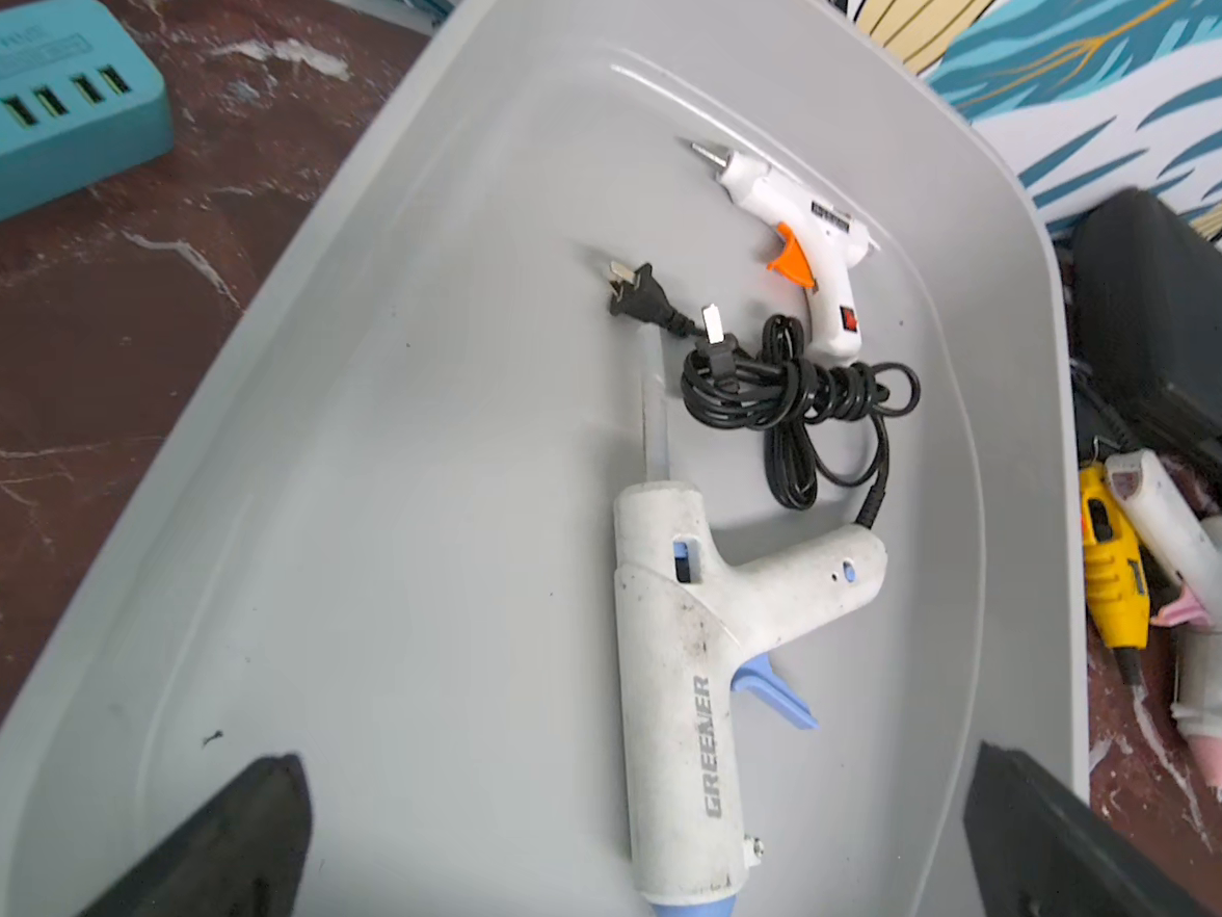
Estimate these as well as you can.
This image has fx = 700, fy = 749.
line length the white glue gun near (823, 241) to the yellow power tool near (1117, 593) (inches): 11
